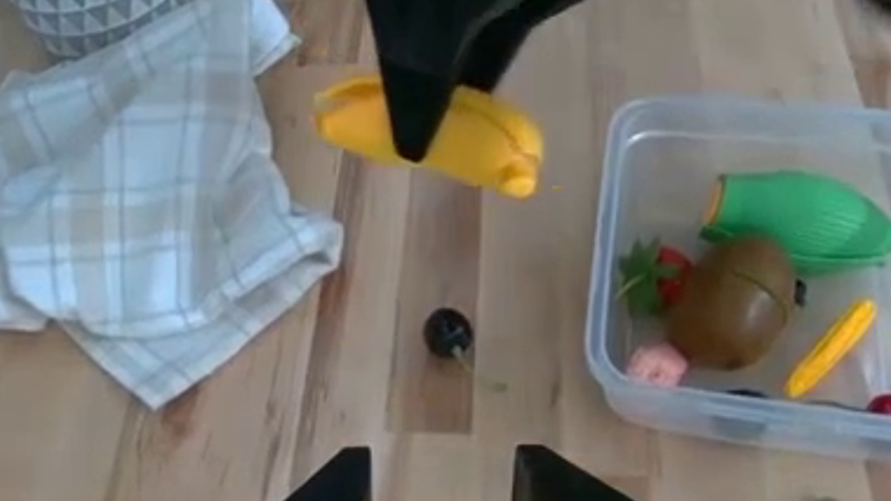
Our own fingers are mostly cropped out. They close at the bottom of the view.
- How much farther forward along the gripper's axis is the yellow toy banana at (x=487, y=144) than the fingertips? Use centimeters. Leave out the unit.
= 19.1
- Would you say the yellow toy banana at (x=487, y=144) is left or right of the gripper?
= right
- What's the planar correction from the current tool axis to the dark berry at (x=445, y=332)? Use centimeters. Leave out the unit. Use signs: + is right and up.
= [+2.2, -7.5]
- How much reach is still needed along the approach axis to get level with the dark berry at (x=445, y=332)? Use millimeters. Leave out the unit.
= 271
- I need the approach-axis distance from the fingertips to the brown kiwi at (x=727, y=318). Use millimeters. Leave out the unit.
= 227
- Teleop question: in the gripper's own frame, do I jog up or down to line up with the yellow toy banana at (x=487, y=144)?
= up
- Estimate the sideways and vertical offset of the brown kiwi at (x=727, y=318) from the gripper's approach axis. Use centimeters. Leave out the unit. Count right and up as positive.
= [+14.4, -5.2]
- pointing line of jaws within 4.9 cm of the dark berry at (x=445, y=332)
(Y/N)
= N
